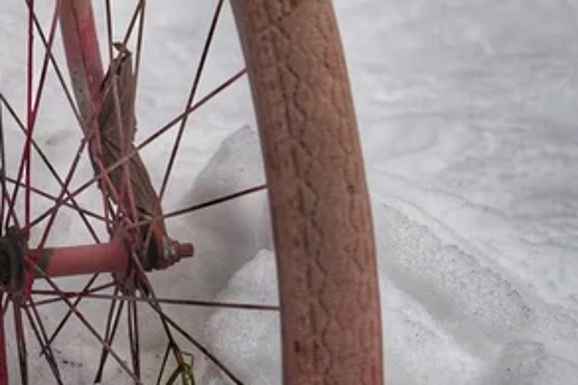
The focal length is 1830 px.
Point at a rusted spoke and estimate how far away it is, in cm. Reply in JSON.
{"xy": [150, 139], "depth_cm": 128.5}
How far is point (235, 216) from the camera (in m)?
1.335
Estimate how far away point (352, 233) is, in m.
1.023
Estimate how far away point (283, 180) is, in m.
1.018
